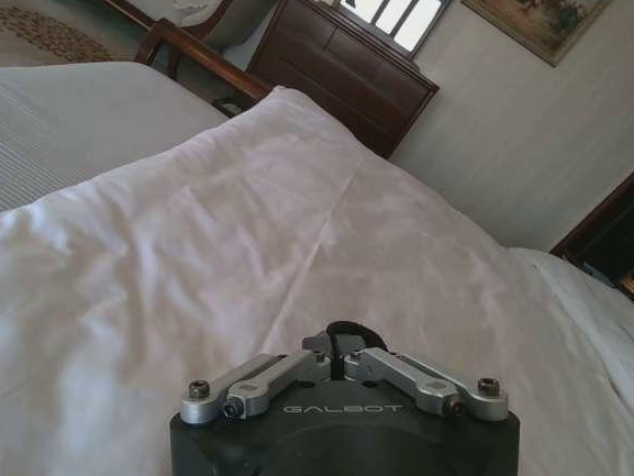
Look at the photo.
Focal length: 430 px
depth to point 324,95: 2.82 meters
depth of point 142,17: 2.58 meters
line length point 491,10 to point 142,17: 2.23 meters
